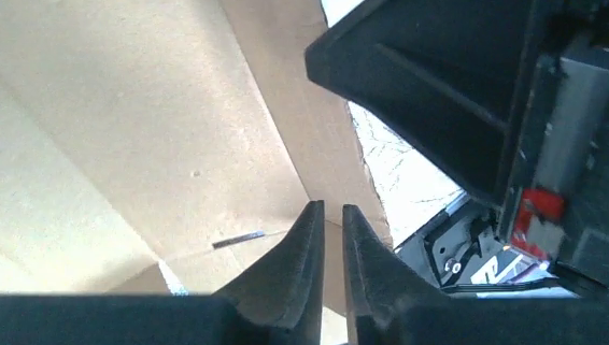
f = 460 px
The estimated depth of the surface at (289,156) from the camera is 274 millimetres.
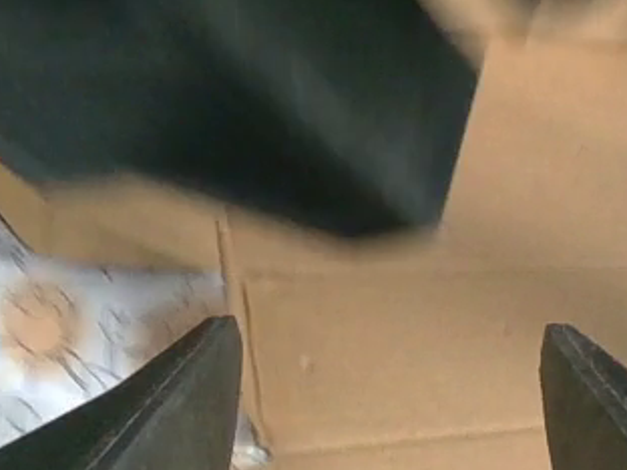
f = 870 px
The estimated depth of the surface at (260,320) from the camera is 237 millimetres.
